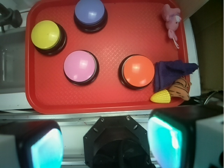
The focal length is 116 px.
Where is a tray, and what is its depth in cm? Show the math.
Position in the image: (140, 101)
Opposite edges: (25, 56), (187, 56)
Size in pixels = 187 - 25 = 162 px
Actual size: about 41.5 cm
Distance from the camera = focal length * actual size / size in pixels = 116 * 41.5 / 162 = 29.7 cm
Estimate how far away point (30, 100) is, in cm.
27.8
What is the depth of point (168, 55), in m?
0.298
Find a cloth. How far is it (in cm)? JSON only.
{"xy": [169, 73], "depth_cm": 27.5}
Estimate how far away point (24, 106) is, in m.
0.290
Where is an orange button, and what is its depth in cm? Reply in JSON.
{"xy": [139, 71], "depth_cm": 26.1}
